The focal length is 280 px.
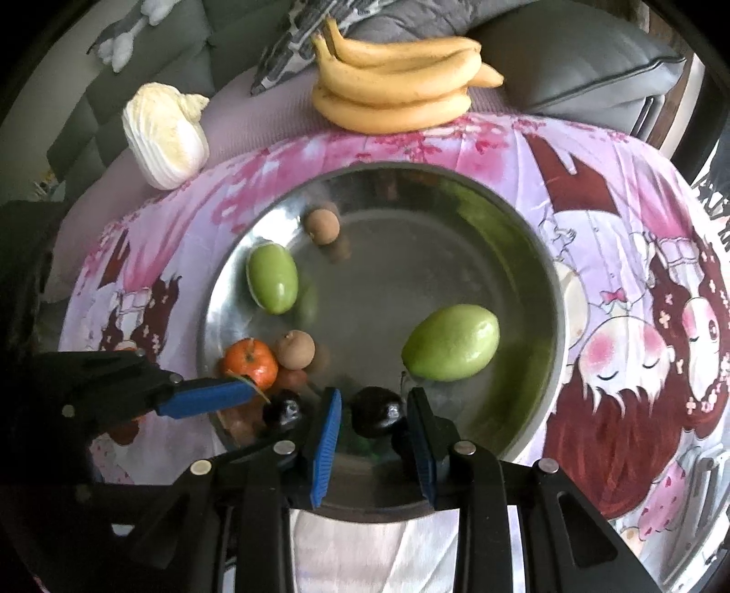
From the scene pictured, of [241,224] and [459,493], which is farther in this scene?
[241,224]

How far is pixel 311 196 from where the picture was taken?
0.206 meters

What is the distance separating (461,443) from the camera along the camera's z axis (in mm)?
82

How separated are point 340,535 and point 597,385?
0.634 feet

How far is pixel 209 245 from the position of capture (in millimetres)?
245

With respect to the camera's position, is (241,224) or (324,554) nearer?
(324,554)

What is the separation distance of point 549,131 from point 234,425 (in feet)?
1.330

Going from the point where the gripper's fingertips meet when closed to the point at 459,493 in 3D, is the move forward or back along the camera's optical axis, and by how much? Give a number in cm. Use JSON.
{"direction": "back", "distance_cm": 6.1}

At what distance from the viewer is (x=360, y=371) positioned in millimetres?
177

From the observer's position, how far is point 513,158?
0.673ft

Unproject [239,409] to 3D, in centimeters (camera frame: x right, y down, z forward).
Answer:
(-8.9, 6.0, 16.9)

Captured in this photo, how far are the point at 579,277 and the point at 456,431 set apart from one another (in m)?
0.155

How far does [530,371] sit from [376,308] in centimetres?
10.6

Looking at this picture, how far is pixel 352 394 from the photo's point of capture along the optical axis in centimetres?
17.2

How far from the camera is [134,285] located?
0.873 ft

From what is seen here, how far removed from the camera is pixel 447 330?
13.8cm

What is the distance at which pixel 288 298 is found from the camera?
186 millimetres

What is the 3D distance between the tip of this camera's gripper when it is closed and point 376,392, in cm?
2.3

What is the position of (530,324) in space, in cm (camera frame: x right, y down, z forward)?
(9.4, 0.2, 14.7)

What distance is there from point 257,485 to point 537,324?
156 mm

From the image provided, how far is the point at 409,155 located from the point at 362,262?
4.78 inches

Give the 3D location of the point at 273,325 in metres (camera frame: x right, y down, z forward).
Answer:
(-0.072, 0.003, 0.200)

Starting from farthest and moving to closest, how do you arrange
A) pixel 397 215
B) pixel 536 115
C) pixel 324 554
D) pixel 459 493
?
pixel 536 115 > pixel 397 215 > pixel 324 554 > pixel 459 493

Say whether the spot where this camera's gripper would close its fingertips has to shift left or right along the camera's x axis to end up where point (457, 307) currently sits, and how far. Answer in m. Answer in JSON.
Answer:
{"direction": "right", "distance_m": 0.046}

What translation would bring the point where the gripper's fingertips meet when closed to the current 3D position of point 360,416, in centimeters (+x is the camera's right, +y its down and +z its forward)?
(-0.6, 1.6, 1.9)

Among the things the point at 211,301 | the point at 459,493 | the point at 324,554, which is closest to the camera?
the point at 459,493

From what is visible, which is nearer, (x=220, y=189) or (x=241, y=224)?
(x=241, y=224)
